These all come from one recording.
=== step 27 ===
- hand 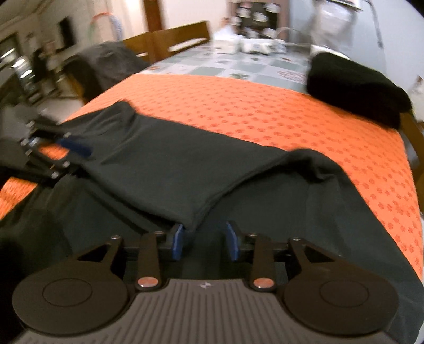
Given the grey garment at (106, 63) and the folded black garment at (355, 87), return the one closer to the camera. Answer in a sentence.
The nearer one is the folded black garment.

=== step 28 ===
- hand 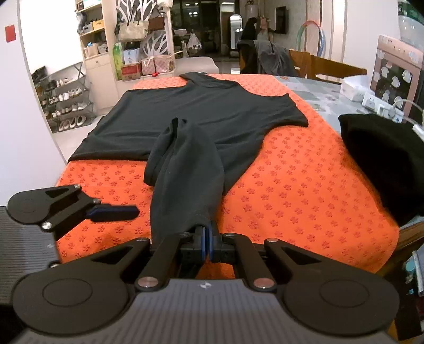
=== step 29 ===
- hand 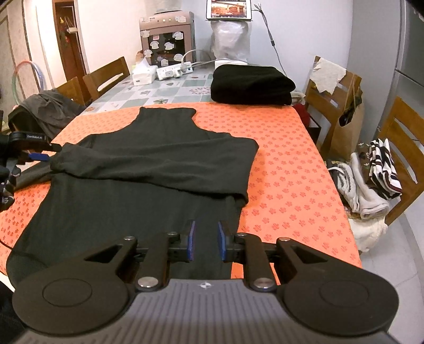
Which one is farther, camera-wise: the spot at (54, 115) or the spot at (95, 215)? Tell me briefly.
The spot at (54, 115), by depth.

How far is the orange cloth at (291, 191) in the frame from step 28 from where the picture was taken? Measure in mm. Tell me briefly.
280 mm from the camera.

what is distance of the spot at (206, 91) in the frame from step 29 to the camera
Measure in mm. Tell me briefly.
Maybe 680 mm.

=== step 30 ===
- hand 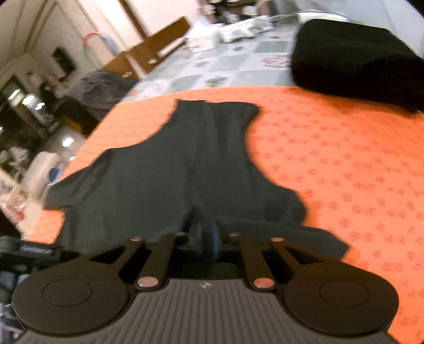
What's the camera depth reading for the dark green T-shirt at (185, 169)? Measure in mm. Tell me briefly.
Estimated at 269 mm.

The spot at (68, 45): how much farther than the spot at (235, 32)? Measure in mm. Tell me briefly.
Approximately 1731 mm.

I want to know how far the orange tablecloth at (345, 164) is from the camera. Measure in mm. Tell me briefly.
Somewhere near 191 mm.

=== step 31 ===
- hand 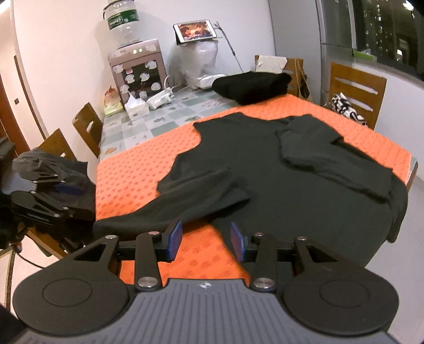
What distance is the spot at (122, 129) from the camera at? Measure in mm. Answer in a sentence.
The depth is 761 mm.

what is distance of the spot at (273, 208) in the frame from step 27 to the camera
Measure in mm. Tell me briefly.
Approximately 178 mm.

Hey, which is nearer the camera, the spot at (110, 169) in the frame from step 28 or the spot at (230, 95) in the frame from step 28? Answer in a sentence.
It's the spot at (110, 169) in the frame from step 28.

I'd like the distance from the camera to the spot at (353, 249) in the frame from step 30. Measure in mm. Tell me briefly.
141 mm from the camera.

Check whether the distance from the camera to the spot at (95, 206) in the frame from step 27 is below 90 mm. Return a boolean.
false

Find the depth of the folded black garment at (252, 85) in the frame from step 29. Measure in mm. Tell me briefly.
Estimated at 488 mm.

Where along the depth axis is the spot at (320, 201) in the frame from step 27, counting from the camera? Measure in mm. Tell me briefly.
Estimated at 190 mm.

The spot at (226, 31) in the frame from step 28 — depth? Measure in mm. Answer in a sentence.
The depth is 4323 mm.

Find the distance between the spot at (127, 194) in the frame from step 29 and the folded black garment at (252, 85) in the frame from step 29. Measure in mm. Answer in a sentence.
My estimate is 419 mm.

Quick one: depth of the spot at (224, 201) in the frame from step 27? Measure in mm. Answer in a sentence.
The depth is 186 mm.

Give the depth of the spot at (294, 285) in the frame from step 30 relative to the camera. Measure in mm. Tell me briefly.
51 mm, roughly.

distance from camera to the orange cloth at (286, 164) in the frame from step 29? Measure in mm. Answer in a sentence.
The depth is 376 mm.

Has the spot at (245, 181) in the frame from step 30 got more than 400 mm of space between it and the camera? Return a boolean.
false

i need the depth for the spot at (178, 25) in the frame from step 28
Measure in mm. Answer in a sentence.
The camera is 3772 mm from the spot at (178, 25) in the frame from step 28.

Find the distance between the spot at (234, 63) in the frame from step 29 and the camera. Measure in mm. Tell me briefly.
About 749 mm from the camera.

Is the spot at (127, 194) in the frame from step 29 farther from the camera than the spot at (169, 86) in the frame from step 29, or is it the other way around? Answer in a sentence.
That's the spot at (169, 86) in the frame from step 29.

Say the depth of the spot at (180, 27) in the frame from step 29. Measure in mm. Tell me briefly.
Around 771 mm.

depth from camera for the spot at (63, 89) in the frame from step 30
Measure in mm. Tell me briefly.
About 3288 mm.

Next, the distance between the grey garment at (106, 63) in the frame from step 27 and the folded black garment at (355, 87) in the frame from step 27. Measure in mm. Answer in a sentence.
They're about 896 mm apart.

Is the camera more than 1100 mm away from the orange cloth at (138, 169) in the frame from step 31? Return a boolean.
false

